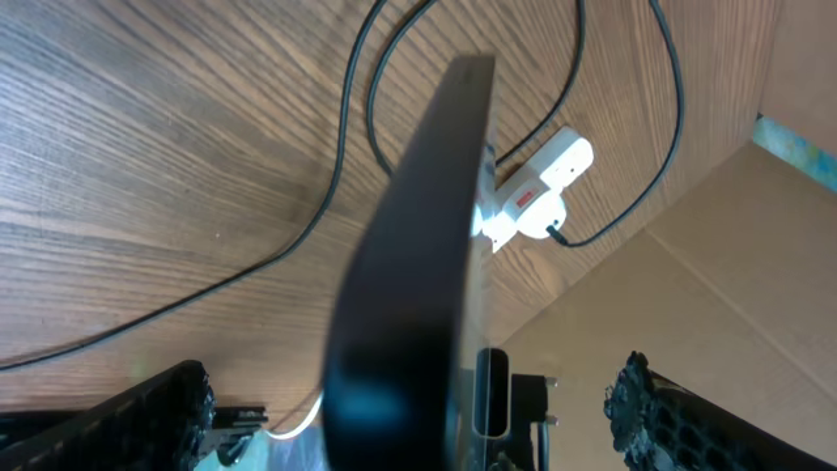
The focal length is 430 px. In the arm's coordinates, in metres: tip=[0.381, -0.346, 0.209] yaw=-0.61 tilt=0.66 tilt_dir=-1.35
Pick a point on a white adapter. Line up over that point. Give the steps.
White adapter: at (530, 207)
Where the gripper would land: (212, 16)
Gap right in the picture ≈ 0.210 m
Gap up in the picture ≈ -0.195 m
Picture right, in the arm's axes = (cos(yaw), sin(yaw)) = (cos(-0.61), sin(-0.61)) = (0.820, -0.573)
Picture up, in the arm's axes = (-sin(yaw), cos(yaw)) = (0.573, 0.820)
Move = gap right * picture right + gap up * picture up = 0.210 * (0.820, -0.573) + (-0.195) * (0.573, 0.820) = (0.060, -0.280) m
New position = tip + move = (0.381, -0.346) + (0.060, -0.280) = (0.441, -0.626) m
Length of the move = sqrt(0.060^2 + (-0.280)^2) = 0.286 m
Lined up already (within 0.02 m)? 0.286 >= 0.02, so no
